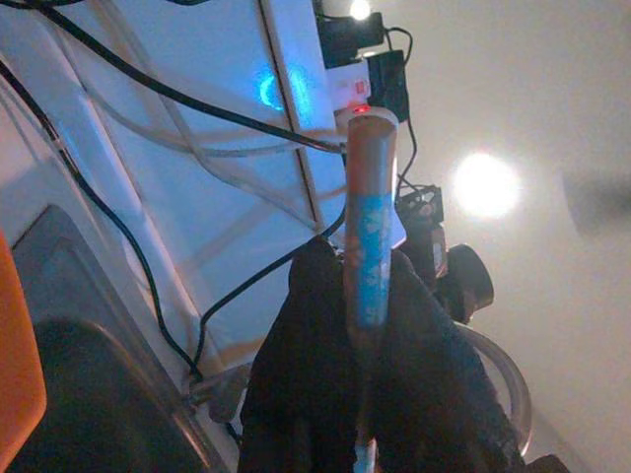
Operator: Given the spot at pixel (129, 228) and the spot at pixel (380, 212), return the one closer to the camera.
Robot: The spot at pixel (380, 212).
Operator: Please determine how far apart the spot at pixel (337, 362) and the spot at pixel (310, 277) are. I need it in inches.
Robot: Approx. 0.7 inches.
Operator: Which sits in front relative to the camera, the spot at pixel (310, 277) or the spot at pixel (379, 25)?
Robot: The spot at pixel (310, 277).
